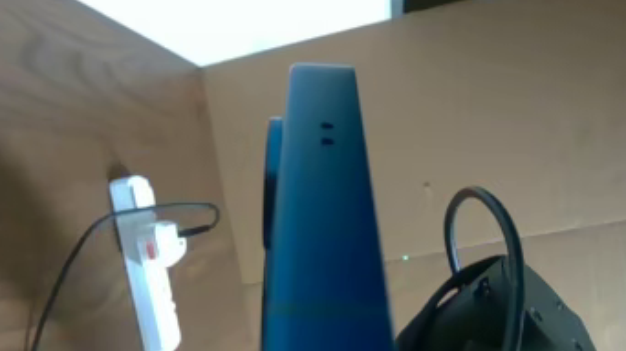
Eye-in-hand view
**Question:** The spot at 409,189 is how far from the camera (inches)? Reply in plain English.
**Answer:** Approximately 39.9 inches.

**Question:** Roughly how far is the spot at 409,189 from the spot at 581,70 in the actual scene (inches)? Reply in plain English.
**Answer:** The distance is about 12.9 inches.

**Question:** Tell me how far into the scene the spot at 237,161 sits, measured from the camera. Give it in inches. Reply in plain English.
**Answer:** Around 42.2 inches.

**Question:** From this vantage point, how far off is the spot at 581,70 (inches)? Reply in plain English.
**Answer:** 37.8 inches.

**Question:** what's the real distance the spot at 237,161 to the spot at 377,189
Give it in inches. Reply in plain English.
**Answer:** ~10.1 inches

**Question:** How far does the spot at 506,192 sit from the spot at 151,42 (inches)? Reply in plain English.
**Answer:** About 24.0 inches, straight-line.

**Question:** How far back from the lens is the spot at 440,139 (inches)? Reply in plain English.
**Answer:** 39.5 inches.

